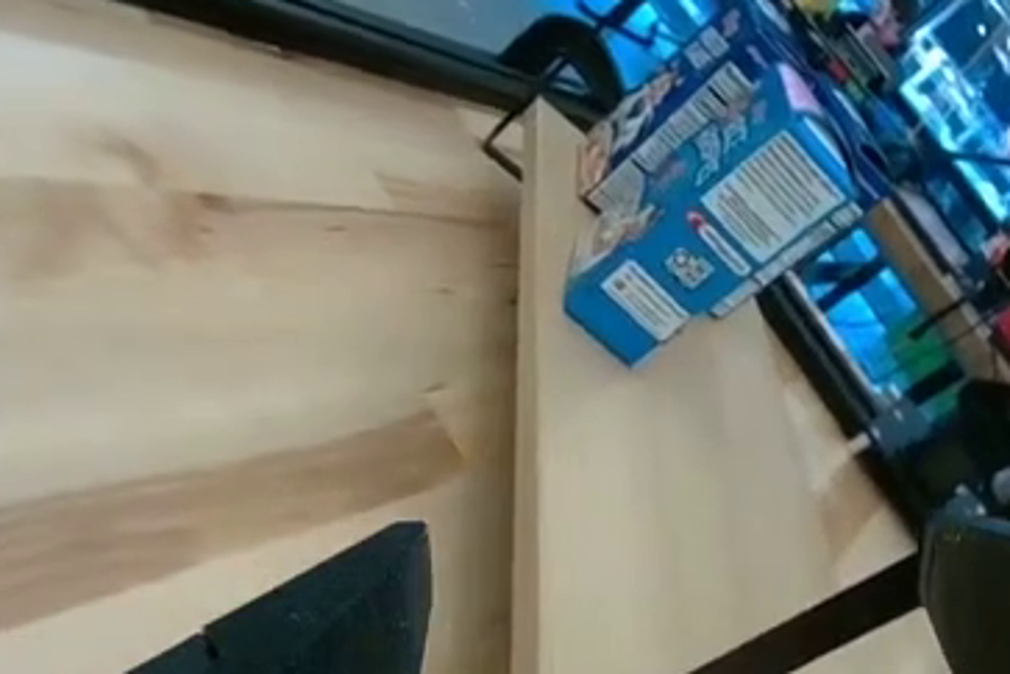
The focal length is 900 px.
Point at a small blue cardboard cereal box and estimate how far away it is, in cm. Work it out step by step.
Location: (705, 79)
Endpoints: (578, 191), (780, 16)
Apparent span = sqrt((780 - 578)^2 + (191 - 16)^2) = 267 px
Real span: about 13.1 cm
Depth = focal length * real span / apparent span = 900 * 13.1 / 267 = 44.2 cm
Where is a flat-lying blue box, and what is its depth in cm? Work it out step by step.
Location: (747, 199)
Endpoints: (593, 333), (836, 125)
Apparent span = sqrt((836 - 593)^2 + (333 - 125)^2) = 320 px
Real span: about 13.1 cm
Depth = focal length * real span / apparent span = 900 * 13.1 / 320 = 36.8 cm
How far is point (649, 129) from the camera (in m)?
0.456
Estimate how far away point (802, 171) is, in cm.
34.5
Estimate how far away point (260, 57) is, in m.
0.419
